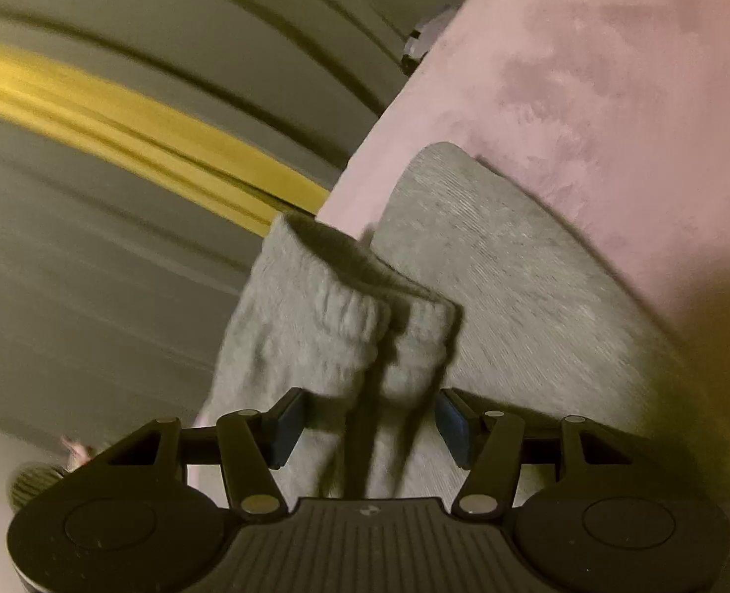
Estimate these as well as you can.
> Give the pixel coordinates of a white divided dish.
No white divided dish in this image.
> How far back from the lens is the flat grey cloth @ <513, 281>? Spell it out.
Twelve centimetres.
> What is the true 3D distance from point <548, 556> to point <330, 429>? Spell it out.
Eleven centimetres.
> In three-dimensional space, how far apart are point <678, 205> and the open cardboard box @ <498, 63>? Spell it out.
Not found.
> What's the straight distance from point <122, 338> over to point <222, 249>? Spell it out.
Fifty-three centimetres.
